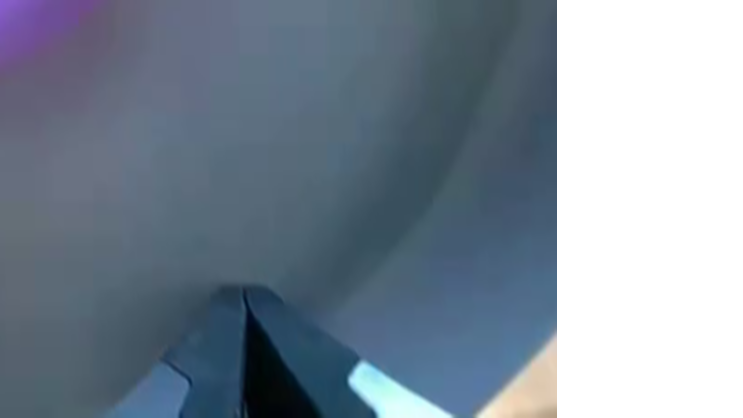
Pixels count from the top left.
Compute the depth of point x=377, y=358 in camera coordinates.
The estimated depth of point x=377, y=358 from the camera is 111 mm.
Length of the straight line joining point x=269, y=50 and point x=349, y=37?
The segment joining point x=269, y=50 and point x=349, y=37 has a length of 15 mm.
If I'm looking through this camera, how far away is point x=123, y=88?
Point x=123, y=88 is at a depth of 106 mm.
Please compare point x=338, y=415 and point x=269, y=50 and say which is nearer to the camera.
Between point x=338, y=415 and point x=269, y=50, the one more in the foreground is point x=338, y=415.
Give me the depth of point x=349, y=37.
In camera coordinates, point x=349, y=37 has a depth of 110 mm.
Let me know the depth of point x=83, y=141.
The distance from the camera to point x=83, y=141 comes out to 106 mm.
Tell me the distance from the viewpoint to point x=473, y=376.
In this image, the depth of point x=473, y=376 is roughly 110 mm.
